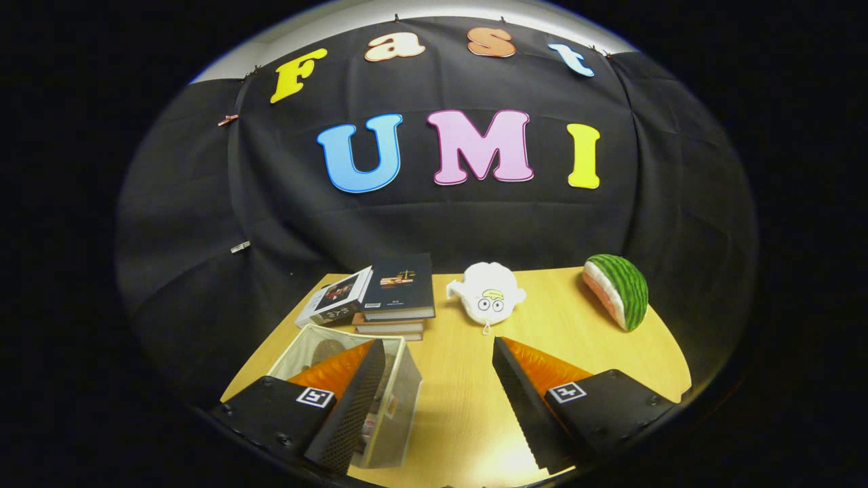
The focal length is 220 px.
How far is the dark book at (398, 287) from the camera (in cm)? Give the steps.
True size ≈ 16.1 cm
Edges: (366, 289), (432, 285)
Size in pixels = √((432 - 366)² + (289 - 285)²) = 66 px
Depth = focal length × true size / size in pixels = 220 × 16.1 / 66 = 53.7 cm
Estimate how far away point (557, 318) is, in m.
0.502
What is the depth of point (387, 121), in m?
0.633
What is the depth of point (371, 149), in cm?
68.0
